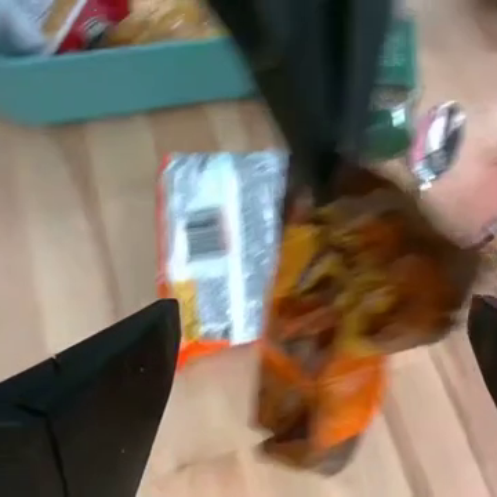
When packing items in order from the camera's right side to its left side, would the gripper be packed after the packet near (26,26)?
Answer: no
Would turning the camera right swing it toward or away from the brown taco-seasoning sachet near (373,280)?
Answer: toward
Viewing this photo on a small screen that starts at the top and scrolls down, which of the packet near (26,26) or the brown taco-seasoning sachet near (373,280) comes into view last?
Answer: the brown taco-seasoning sachet
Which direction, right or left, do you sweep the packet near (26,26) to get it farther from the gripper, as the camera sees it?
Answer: left
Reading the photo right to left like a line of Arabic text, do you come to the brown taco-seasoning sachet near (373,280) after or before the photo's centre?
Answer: before
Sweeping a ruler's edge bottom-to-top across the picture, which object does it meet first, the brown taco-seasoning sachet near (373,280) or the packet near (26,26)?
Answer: the brown taco-seasoning sachet
